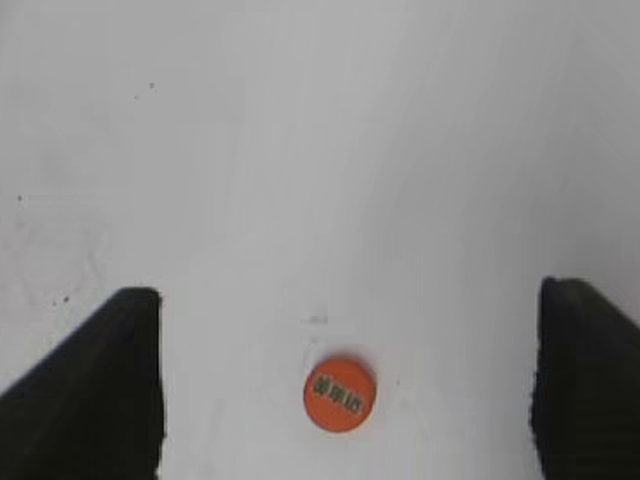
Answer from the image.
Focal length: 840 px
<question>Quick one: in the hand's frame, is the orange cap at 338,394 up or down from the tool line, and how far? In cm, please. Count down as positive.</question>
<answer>14.8</answer>
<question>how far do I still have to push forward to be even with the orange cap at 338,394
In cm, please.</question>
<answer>17.3</answer>
